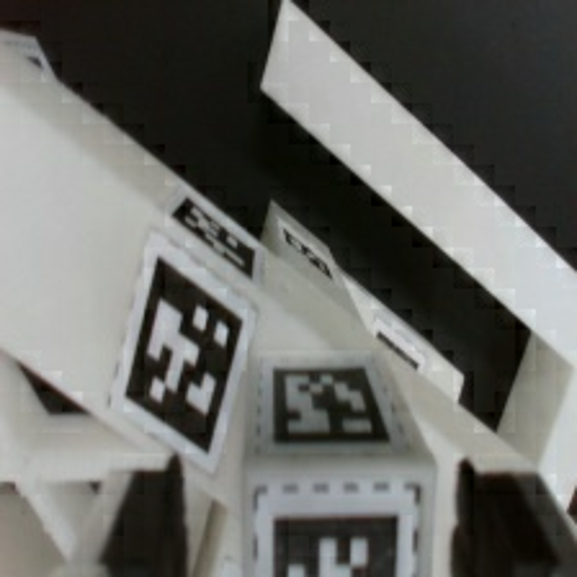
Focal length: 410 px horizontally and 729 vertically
depth to the spot at [331, 408] = 73mm
Euclidean the spot at [403, 457]–the spot at [331, 408] = 15mm
sensor-to-spot at [248, 112] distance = 179mm
the spot at [202, 521] z-depth = 100mm
